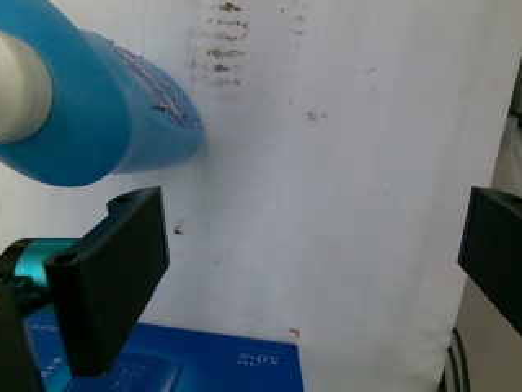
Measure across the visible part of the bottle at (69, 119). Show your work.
Physical span ≈ 5.5 cm
Edges: (69, 22), (69, 185)
Apparent span = 185 - 22 = 163 px
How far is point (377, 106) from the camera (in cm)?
28.4
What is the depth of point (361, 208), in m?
0.298
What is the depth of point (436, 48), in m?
0.279
